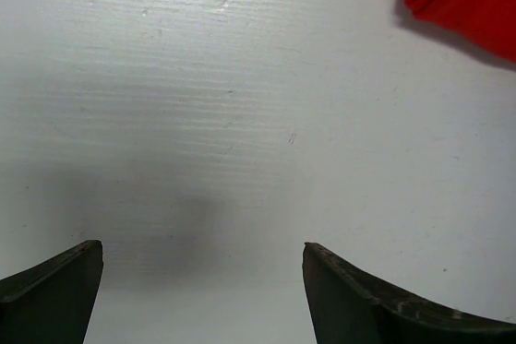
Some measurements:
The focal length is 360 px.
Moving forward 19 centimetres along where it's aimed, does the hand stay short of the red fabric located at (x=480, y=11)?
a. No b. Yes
a
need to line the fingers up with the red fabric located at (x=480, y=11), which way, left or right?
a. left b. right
b
